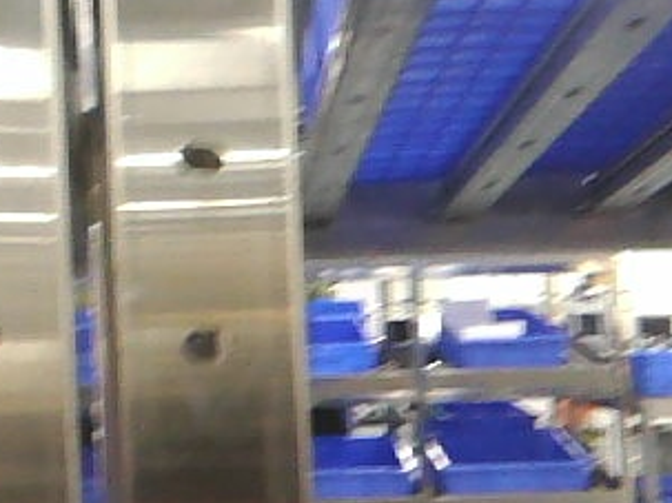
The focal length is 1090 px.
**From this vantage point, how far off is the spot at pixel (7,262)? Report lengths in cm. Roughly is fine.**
approx. 26 cm

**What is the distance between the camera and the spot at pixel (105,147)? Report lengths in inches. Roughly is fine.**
approx. 11 in

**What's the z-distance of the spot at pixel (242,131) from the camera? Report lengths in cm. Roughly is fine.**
approx. 28 cm

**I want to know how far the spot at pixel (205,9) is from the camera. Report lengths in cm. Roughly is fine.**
approx. 28 cm

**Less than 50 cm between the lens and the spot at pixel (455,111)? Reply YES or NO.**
NO

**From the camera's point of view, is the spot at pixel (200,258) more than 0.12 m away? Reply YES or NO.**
YES

